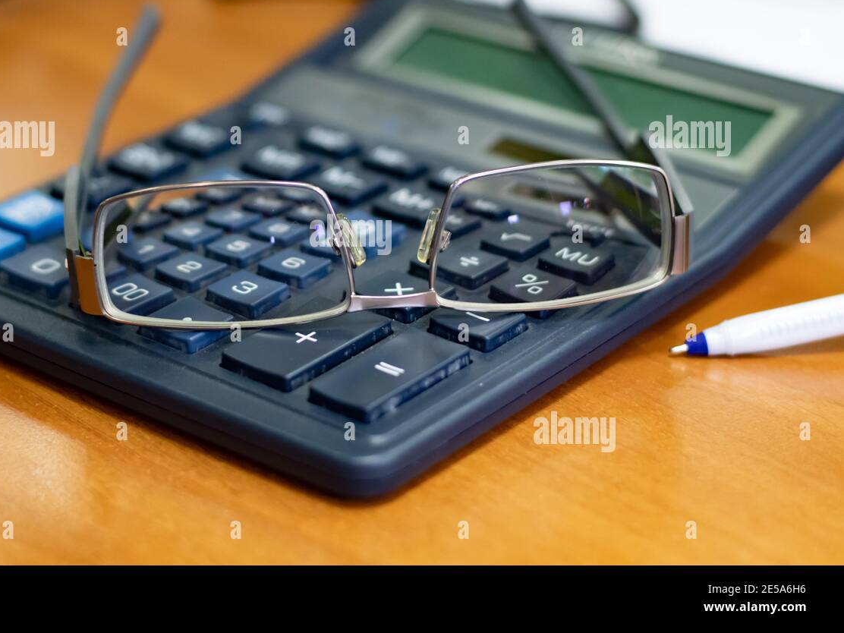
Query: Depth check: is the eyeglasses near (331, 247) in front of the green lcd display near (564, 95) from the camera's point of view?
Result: Yep.
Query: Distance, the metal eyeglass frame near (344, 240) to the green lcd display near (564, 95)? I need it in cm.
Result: That's roughly 11.6 centimeters.
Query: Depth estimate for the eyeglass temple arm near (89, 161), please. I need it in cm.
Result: The depth is 42.5 centimeters.
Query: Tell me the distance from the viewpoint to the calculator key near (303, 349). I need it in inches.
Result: The calculator key near (303, 349) sits about 14.1 inches away.
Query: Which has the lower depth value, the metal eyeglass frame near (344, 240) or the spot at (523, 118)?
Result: The metal eyeglass frame near (344, 240) is nearer.
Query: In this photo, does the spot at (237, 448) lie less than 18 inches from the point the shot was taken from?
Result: Yep.
